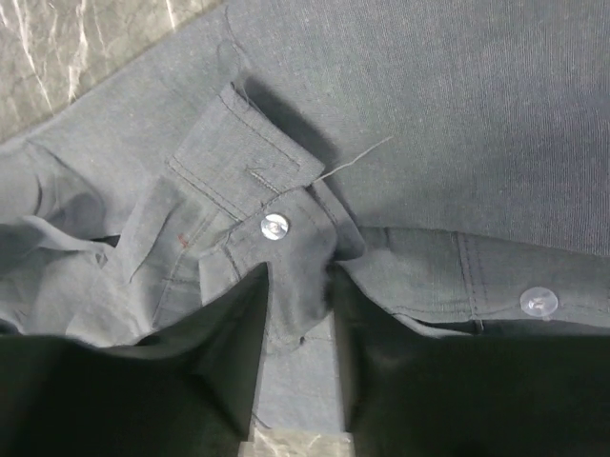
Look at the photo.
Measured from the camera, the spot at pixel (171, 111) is 0.167 metres away.
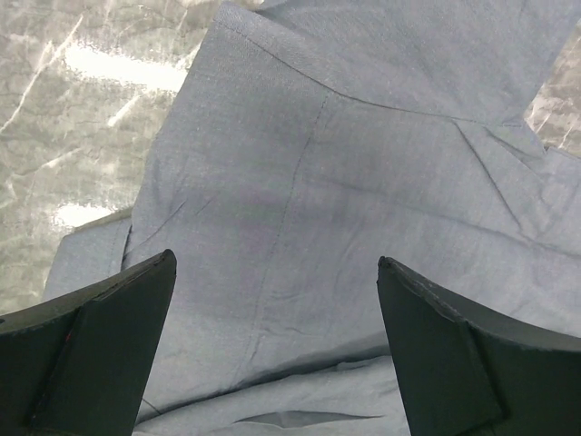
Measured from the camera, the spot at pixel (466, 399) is 0.075 metres away.
